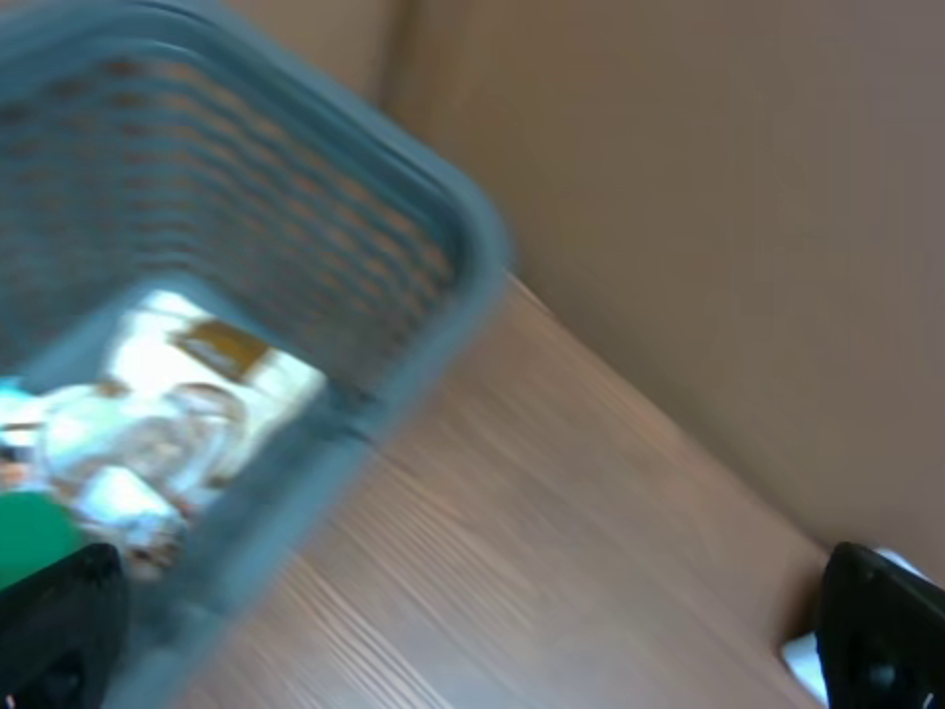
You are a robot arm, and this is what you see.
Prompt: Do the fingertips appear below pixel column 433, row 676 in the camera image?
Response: No.

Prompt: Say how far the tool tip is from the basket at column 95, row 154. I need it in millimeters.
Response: Approx. 431 millimeters.

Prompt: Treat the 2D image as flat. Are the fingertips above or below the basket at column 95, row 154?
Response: Below.

